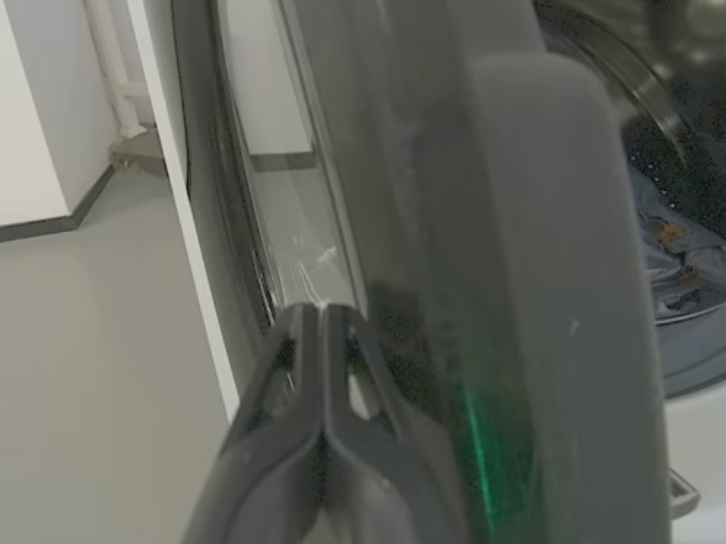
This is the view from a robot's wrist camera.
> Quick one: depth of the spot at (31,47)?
1.531 metres or so.
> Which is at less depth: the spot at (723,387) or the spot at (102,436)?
The spot at (723,387) is closest.
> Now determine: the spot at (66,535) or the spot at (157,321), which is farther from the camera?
The more distant is the spot at (157,321).
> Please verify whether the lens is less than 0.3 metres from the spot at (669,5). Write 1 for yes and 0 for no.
0
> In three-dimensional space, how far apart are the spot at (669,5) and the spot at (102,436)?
Straight line: 0.812 metres.
